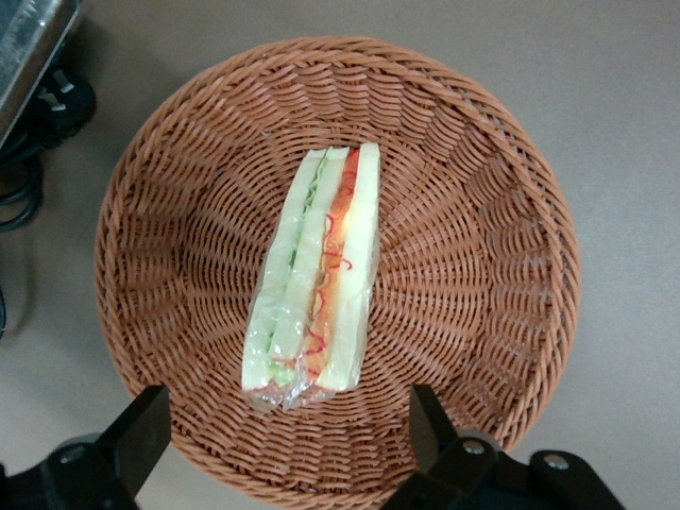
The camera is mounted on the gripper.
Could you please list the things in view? In view are a wrapped sandwich, a round woven basket, two black gripper fingers, a black cable with a plug, part of a silvery object and a grey surface.
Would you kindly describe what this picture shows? A wrapped sandwich lies in a round, brown woven basket on a grey surface, with two black gripper fingers at the bottom edge and a black cable with a plug at the left.
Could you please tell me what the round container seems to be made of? It seems to be made of woven wicker or a similar wicker-like material.
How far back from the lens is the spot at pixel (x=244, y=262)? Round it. 12 in
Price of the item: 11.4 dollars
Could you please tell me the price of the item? It is 11.4 dollars.
